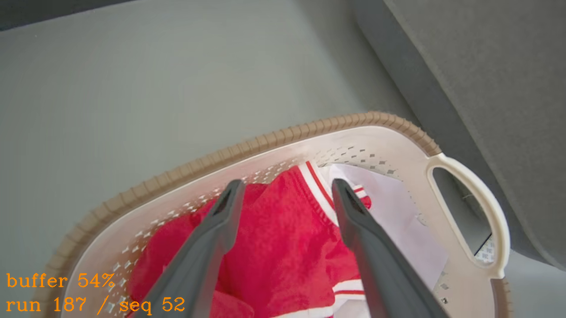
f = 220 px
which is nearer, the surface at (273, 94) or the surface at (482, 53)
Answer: the surface at (482, 53)
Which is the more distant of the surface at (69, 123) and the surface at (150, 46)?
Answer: the surface at (150, 46)
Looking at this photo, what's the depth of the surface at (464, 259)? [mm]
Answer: approx. 184 mm
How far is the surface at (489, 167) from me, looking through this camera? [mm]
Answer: approx. 254 mm
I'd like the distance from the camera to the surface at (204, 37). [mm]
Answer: approx. 328 mm
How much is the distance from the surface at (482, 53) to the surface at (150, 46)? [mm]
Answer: approx. 411 mm
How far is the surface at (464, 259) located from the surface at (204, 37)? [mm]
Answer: approx. 426 mm
